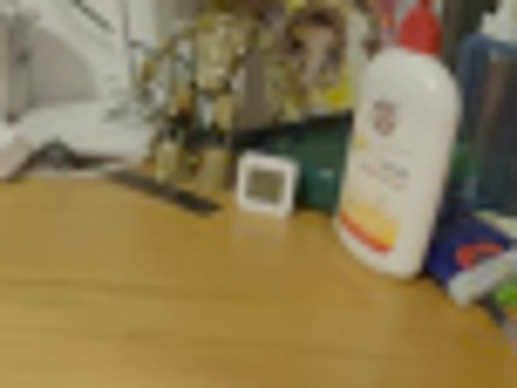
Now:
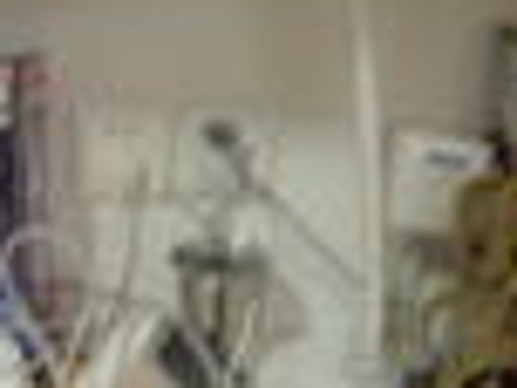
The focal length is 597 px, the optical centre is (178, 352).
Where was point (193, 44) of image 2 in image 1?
out of view
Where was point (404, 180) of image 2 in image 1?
out of view
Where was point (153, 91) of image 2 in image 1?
out of view
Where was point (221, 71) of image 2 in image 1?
out of view
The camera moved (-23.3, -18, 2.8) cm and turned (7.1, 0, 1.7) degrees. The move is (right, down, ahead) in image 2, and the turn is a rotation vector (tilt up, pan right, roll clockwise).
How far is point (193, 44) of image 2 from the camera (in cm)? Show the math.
Same point in image 1: out of view, so can't triangulate
Depth by eye ≈ 47.3 cm
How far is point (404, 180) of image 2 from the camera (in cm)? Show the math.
Same point in image 1: out of view, so can't triangulate
Depth by eye ≈ 47.9 cm
